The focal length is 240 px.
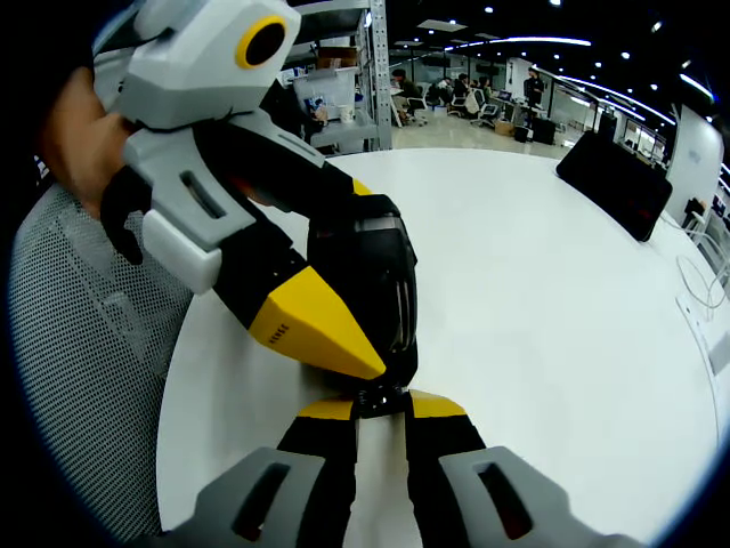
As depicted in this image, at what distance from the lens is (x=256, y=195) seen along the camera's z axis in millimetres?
122

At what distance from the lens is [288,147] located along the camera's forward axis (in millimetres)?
115

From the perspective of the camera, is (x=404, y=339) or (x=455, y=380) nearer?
(x=404, y=339)

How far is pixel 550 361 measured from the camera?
0.403ft

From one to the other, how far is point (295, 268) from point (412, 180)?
0.275 m

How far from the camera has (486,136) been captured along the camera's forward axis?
3.094 metres

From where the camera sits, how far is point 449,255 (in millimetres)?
198

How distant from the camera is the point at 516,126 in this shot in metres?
3.032

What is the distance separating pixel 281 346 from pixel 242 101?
0.397ft

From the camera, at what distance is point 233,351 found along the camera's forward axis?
0.482ft

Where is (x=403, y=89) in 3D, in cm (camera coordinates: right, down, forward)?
(51.3, -336.4, 327.4)

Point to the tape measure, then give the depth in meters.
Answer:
(372, 270), 0.089 meters

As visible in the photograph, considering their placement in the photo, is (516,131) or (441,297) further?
(516,131)

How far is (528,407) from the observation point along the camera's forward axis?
10.6 centimetres

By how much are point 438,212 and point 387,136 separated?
72.1cm

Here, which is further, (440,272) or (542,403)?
(440,272)

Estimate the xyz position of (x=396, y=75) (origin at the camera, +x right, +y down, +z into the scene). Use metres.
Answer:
(0.419, -3.853, 3.341)

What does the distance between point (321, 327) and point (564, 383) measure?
153 mm
